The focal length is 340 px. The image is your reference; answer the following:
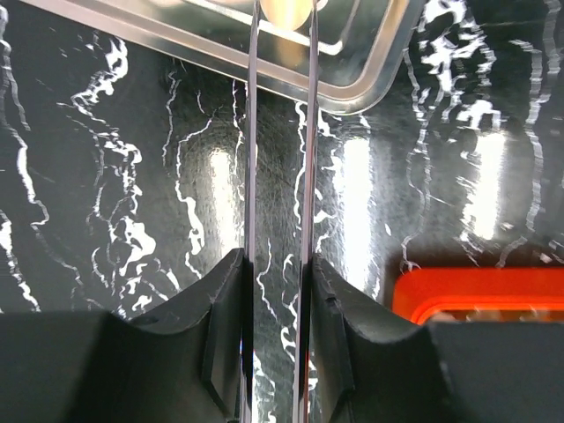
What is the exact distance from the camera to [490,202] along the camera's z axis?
0.29 meters

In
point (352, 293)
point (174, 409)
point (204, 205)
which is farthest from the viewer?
point (204, 205)

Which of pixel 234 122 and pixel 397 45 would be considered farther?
pixel 234 122

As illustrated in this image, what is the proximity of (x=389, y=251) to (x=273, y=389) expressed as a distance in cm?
18.7

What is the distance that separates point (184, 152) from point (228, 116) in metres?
0.05

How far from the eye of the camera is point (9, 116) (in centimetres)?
28.0

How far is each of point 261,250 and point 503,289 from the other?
200 mm

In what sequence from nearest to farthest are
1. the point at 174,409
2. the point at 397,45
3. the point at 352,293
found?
the point at 174,409 → the point at 352,293 → the point at 397,45

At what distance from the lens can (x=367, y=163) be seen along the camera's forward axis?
0.28 m

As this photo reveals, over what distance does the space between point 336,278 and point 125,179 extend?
24.3 cm

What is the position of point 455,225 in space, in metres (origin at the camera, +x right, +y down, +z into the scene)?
(0.148, 0.009, 0.294)

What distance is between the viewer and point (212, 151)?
282 millimetres

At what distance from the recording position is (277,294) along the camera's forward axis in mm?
319

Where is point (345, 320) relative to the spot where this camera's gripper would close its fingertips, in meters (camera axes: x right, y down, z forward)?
(0.016, 0.004, -0.073)

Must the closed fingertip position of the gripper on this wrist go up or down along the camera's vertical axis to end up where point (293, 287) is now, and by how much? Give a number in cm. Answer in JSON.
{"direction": "down", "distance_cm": 4.8}

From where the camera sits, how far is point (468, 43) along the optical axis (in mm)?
253

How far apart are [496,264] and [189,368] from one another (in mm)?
319

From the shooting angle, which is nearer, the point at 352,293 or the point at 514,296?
the point at 352,293

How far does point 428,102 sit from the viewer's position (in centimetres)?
26.6

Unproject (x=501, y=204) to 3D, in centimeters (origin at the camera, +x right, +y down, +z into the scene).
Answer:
(18.4, -0.8, 28.7)

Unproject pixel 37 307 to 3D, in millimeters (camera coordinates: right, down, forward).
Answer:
(-241, 90, 332)

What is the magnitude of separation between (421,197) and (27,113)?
0.33 meters

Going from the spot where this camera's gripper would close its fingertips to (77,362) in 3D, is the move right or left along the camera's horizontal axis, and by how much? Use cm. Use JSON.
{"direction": "left", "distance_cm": 1.8}

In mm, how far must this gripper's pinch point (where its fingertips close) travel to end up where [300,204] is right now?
147

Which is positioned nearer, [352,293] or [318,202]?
[352,293]

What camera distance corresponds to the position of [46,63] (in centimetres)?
26.7

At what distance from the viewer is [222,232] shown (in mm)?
303
